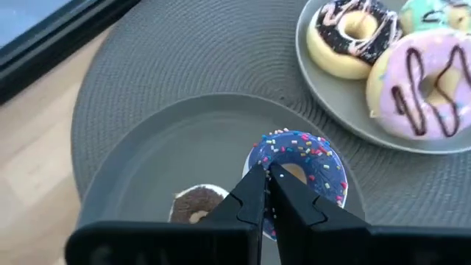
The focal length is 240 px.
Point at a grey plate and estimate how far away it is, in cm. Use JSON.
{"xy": [184, 150], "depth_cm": 19.0}
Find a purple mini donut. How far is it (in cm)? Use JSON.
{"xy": [302, 151], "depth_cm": 11.1}
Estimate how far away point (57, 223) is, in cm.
17.3
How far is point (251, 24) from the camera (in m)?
0.245
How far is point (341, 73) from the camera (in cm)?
20.6
